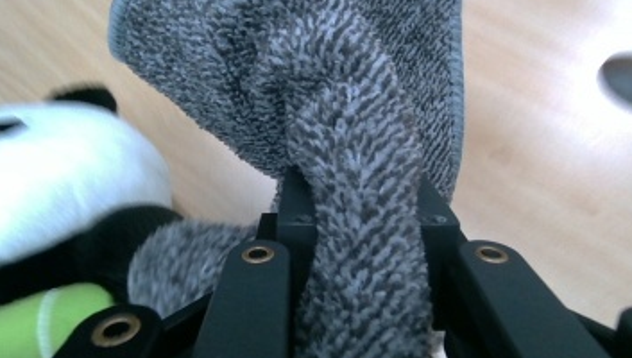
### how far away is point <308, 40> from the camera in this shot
around 85 mm

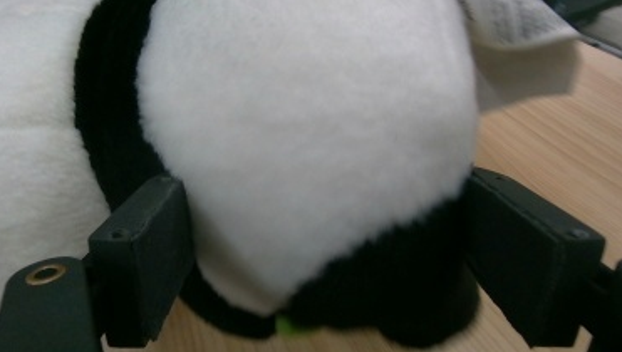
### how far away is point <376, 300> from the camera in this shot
around 103 mm

